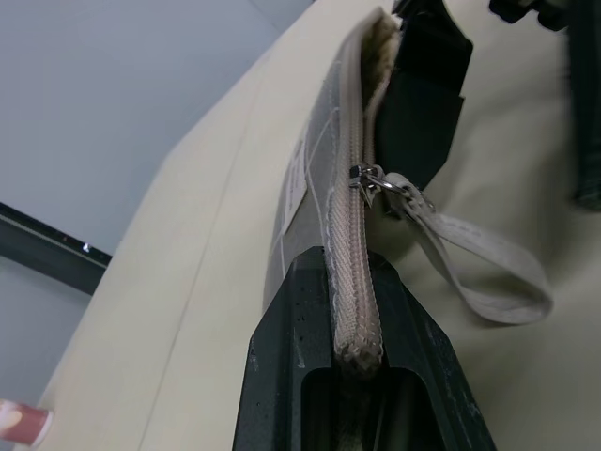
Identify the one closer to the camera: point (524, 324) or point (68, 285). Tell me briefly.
Should be point (524, 324).
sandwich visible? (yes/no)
no
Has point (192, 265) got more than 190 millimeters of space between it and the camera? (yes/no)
yes
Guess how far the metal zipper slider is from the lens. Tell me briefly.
About 83 millimeters from the camera.
